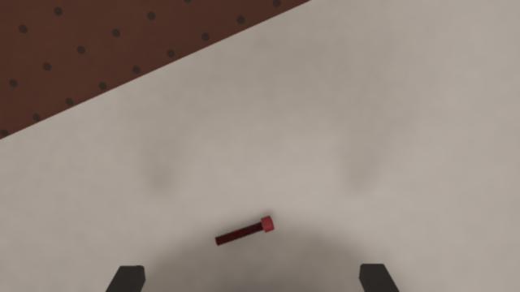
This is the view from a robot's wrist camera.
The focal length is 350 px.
The along-axis distance from the fingertips to the bolt works out to 4 cm.
The along-axis distance from the fingertips to point 416,67 works out to 5 cm.
The along-axis distance from the fingertips to point 501,180 works out to 5 cm.
The along-axis distance from the fingertips to point 470,280 works out to 5 cm.
In the camera picture, the vertical way to aim at point 416,67 is up.
